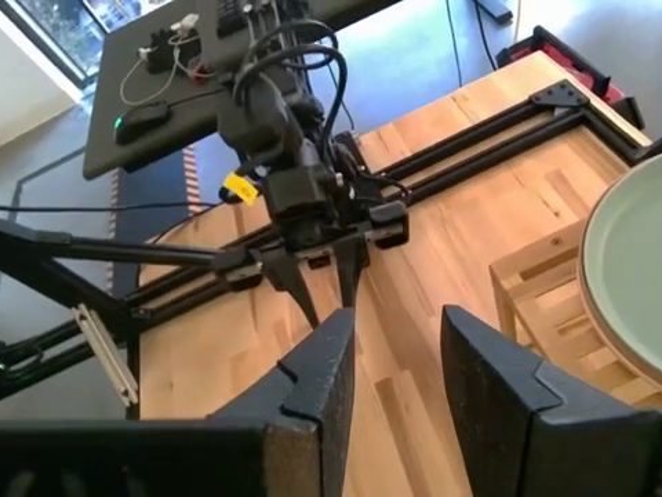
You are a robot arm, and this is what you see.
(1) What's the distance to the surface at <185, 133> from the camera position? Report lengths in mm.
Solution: 879 mm
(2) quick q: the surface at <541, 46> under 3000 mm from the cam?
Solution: yes
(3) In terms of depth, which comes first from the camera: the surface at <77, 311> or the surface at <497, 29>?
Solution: the surface at <77, 311>
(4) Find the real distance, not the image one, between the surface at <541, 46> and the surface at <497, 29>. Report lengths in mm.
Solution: 864 mm
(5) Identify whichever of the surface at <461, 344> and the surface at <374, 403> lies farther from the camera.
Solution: the surface at <374, 403>
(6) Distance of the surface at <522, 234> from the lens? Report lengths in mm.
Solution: 557 mm
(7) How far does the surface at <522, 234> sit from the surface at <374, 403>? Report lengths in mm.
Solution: 280 mm
